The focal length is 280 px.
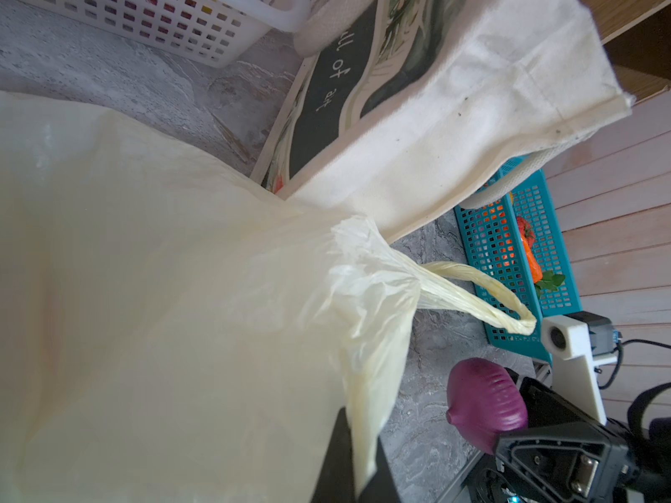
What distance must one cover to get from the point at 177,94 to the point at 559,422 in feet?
1.43

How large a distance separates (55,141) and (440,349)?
0.45 metres

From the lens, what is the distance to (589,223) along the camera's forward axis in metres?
0.57

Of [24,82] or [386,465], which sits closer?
[386,465]

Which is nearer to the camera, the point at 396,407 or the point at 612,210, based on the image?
the point at 396,407

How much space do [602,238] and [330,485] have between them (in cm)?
75.0

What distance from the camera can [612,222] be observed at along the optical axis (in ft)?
1.78

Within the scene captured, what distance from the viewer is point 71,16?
224 mm

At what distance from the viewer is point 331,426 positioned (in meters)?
0.16

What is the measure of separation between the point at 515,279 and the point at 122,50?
538 millimetres

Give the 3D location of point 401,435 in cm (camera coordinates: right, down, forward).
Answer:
(8.1, 20.8, 33.0)

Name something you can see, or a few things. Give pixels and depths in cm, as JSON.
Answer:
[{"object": "purple onion", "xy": [486, 403], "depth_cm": 23.3}, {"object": "cream canvas tote", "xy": [438, 130], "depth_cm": 17.6}]

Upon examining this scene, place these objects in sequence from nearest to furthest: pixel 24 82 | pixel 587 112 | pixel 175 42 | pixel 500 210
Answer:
pixel 587 112 → pixel 24 82 → pixel 175 42 → pixel 500 210

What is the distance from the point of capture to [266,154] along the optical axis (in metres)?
0.29

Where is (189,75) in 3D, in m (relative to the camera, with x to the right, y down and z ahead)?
(-0.135, -0.153, 0.277)

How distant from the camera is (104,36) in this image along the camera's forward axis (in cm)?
24.3

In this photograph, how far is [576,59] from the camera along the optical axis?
0.13m

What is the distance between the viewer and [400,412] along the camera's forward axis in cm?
33.7
